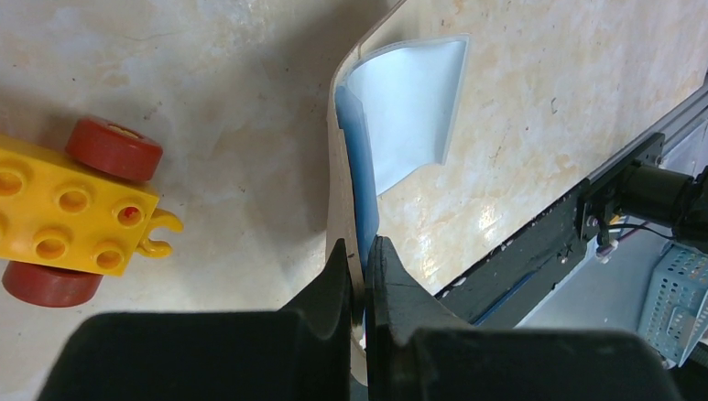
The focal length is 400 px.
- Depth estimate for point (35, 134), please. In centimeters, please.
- 13.5cm.
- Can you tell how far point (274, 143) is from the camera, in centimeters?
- 18.8cm.
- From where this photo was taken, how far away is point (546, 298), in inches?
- 17.5in.
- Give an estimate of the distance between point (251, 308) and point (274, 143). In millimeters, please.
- 89mm.
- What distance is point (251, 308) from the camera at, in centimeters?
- 21.2cm.
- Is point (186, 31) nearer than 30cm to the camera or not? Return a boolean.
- True
